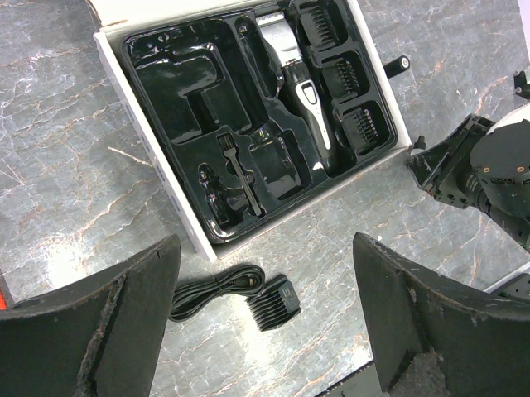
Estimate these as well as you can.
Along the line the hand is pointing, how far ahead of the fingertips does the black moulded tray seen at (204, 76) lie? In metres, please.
Approx. 0.227 metres.
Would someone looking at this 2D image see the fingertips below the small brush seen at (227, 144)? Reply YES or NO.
YES.
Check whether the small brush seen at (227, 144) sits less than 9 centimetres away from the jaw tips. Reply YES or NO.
NO
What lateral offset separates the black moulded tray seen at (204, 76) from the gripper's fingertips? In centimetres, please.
About 6.4 centimetres to the left, I think.
